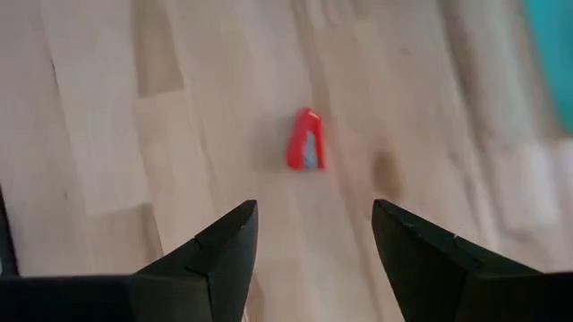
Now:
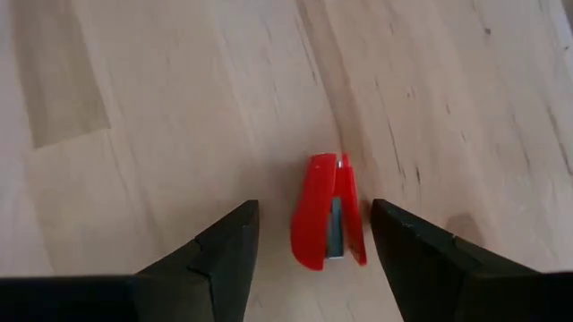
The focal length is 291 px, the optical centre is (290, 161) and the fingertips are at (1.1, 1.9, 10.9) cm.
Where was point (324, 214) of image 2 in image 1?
[304, 146]
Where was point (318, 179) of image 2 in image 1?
[302, 128]
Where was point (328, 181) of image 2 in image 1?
[307, 128]
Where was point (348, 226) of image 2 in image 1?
[317, 149]
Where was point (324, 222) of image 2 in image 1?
[304, 150]
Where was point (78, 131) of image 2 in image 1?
[167, 88]
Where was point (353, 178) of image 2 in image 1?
[321, 125]
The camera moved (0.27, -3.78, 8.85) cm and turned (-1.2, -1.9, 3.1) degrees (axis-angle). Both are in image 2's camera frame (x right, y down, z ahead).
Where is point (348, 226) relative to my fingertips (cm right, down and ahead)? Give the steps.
Same point in image 1: (317, 149)
Lens distortion: small
Without the rotation = (317, 149) rotated by (1.2, 1.9, -3.1) degrees = (326, 141)
Disparity in y = 141 - 226 = -85 px
Pixels from centre = 141 - 161 = -20 px
Depth = (focal length · move down - pixels from centre · move ahead) / disparity = (291 · (-3.78) - (-20) · 8.85) / (-85) = (-1099.98 - (-177)) / (-85) = -922.98 / (-85) = 10.9 cm
Right of the camera = (x - centre x) · depth / focal length = (348 - 290) · 10.9 / 291 = 2.2 cm
Down from the camera = (y - centre y) · depth / focal length = (226 - 161) · 10.9 / 291 = 2.4 cm
Offset = (right, down, depth) - fingertips = (2.2, 2.4, 10.9) - (1.1, 1.9, 10.9) = (1.1, 0.5, 0.0) cm
Between the fingers? yes
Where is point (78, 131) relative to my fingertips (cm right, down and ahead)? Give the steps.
Same point in image 1: (167, 88)
Lens distortion: small
Without the rotation = (167, 88) rotated by (1.2, 1.9, -3.1) degrees = (174, 89)
Disparity in x = 174 - 78 = 96 px
Pixels from centre = 174 - 290 = -116 px
Depth = (focal length · move right - pixels from centre · move ahead) / disparity = (291 · 0.27 - (-116) · 8.85) / 96 = (78.57 - (-1026.6)) / 96 = 1105.17 / 96 = 11.5 cm
Right of the camera = (x - centre x) · depth / focal length = (78 - 290) · 11.5 / 291 = -8.4 cm
Down from the camera = (y - centre y) · depth / focal length = (131 - 161) · 11.5 / 291 = -1.2 cm
Offset = (right, down, depth) - fingertips = (-8.4, -1.2, 11.5) - (1.1, 1.9, 10.9) = (-9.5, -3.1, 0.6) cm
Between the fingers? no
